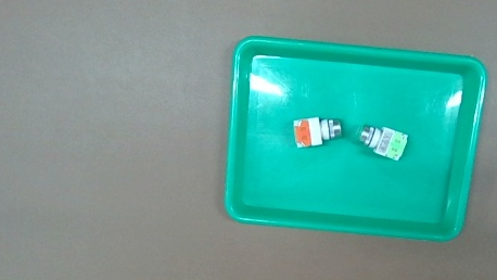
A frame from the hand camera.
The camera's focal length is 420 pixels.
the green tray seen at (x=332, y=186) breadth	13.3in.
